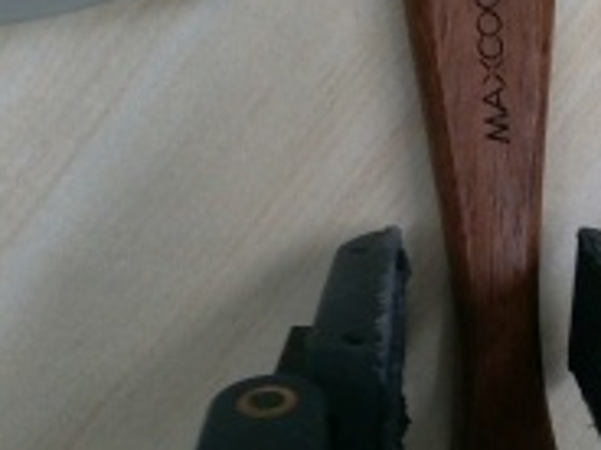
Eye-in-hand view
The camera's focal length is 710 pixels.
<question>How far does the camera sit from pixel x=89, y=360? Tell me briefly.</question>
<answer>The estimated depth of pixel x=89, y=360 from the camera is 11.7 cm.</answer>
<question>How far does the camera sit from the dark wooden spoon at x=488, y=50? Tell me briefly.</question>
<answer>The estimated depth of the dark wooden spoon at x=488, y=50 from the camera is 8.8 cm.</answer>
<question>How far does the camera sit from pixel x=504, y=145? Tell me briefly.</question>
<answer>The estimated depth of pixel x=504, y=145 from the camera is 8.8 cm.</answer>
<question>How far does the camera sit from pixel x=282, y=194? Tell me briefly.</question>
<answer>The estimated depth of pixel x=282, y=194 from the camera is 11.4 cm.</answer>
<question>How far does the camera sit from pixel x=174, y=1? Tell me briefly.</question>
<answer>The estimated depth of pixel x=174, y=1 from the camera is 11.5 cm.</answer>
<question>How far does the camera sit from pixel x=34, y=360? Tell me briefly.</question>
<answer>The estimated depth of pixel x=34, y=360 from the camera is 11.8 cm.</answer>
